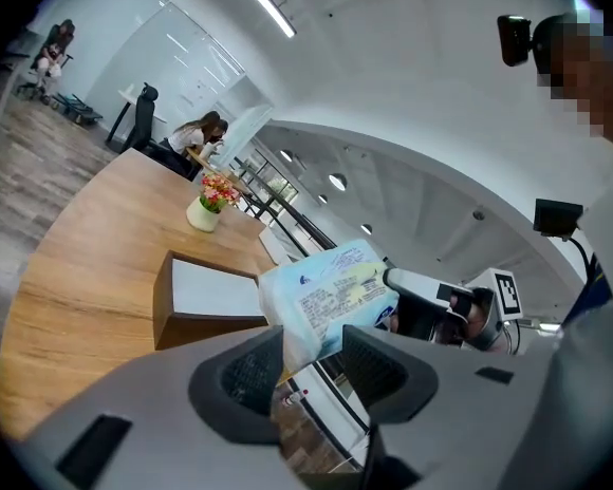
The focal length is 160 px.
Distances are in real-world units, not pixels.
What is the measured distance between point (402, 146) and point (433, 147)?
0.302m

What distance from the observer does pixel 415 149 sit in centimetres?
117.1

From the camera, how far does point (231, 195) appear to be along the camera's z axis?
48.2 centimetres

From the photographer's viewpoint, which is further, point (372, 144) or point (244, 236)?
point (372, 144)

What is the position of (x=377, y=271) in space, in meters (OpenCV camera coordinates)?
(0.079, 0.030, 0.166)

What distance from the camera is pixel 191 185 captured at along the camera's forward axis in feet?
2.355

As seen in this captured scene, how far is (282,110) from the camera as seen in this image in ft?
9.449

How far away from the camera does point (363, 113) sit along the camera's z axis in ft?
5.503

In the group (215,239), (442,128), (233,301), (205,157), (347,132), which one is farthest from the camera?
(347,132)

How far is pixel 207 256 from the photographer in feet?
1.405

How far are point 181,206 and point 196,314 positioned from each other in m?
0.519

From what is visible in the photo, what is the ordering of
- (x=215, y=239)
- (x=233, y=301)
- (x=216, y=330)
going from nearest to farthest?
(x=216, y=330) < (x=233, y=301) < (x=215, y=239)

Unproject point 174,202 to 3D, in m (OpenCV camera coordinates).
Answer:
(-0.488, -0.162, 0.492)

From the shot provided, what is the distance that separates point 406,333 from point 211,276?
0.311 metres

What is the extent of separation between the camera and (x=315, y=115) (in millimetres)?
2193

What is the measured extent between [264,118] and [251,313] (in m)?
3.897

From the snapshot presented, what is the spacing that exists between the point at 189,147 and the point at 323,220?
4.903 meters

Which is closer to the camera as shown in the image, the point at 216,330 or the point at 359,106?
the point at 216,330

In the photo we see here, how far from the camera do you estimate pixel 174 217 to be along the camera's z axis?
17.15 inches

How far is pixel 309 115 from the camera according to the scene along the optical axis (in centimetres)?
228.4

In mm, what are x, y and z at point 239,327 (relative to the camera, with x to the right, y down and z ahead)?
(-114, 139, 239)

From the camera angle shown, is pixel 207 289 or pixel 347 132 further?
pixel 347 132

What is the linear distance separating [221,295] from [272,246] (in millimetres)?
572
